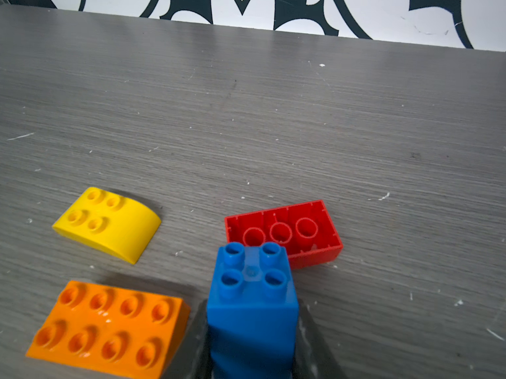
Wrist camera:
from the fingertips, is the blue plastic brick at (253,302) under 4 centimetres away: Yes.
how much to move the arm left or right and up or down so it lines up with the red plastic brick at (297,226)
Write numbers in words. Right: two centimetres and up: one centimetre.
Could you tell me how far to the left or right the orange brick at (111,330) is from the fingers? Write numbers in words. Left: six centimetres.
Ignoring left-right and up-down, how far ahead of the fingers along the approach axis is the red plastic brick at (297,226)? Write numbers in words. Four centimetres.
